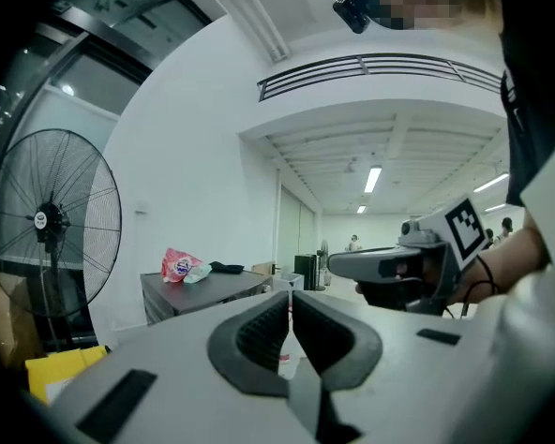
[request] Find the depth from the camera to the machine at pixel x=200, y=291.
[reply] roughly 0.53m
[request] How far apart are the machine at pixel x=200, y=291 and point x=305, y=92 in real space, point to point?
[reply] roughly 2.12m
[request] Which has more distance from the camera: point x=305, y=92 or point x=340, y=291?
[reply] point x=340, y=291
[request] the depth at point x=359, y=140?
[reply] roughly 1.86m
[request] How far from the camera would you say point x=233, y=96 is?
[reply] roughly 1.54m
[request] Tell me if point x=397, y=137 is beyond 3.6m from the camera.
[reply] no
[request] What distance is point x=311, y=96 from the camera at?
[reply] roughly 1.26m
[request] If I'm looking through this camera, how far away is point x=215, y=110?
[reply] roughly 1.31m
